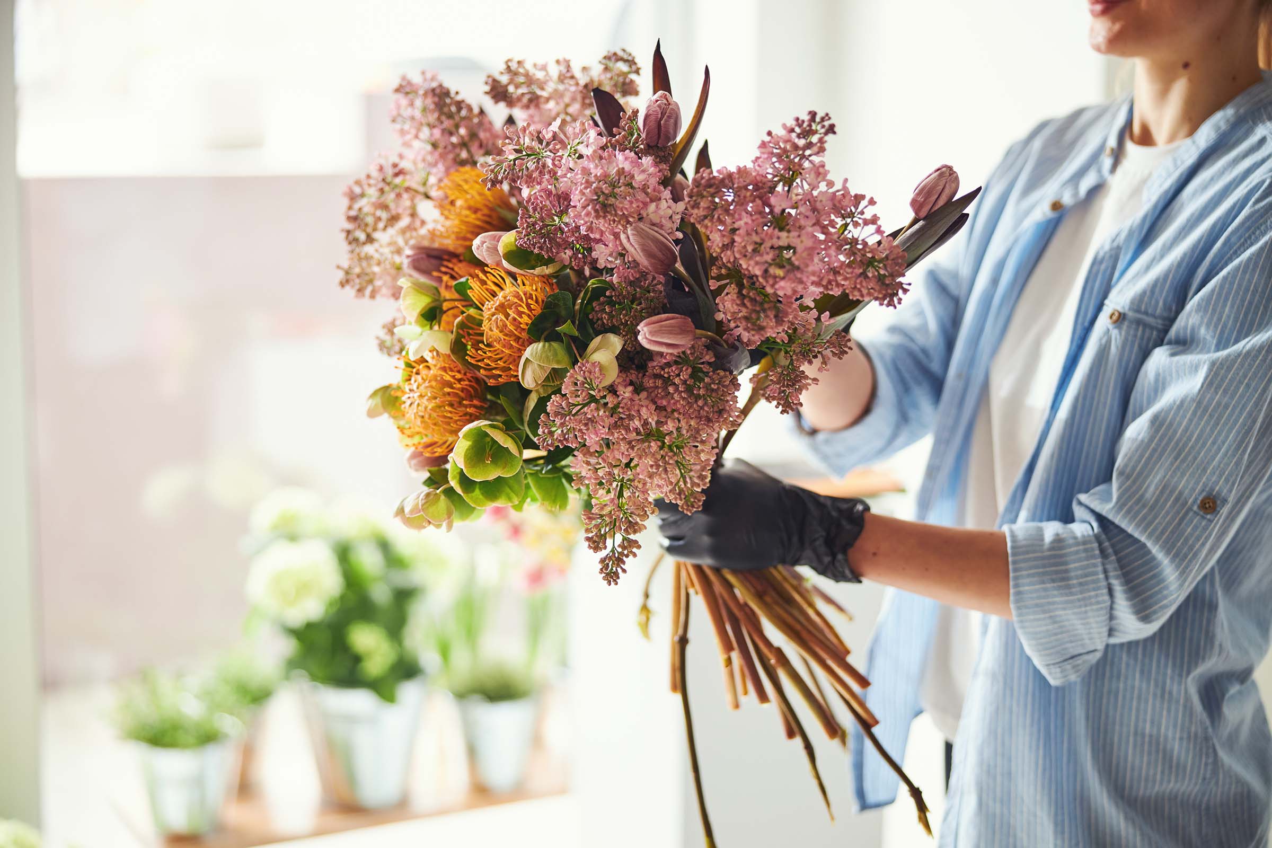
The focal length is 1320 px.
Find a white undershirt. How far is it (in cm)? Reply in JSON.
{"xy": [1027, 399], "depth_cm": 119.9}
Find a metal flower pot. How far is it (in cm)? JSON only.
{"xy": [363, 741], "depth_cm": 198.8}
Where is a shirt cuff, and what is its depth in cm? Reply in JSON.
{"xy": [1059, 597], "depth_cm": 101.0}
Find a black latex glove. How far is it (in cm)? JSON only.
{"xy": [765, 525], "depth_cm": 104.4}
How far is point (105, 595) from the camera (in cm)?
239.8
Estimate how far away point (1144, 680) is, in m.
1.086
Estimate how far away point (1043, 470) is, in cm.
109.9
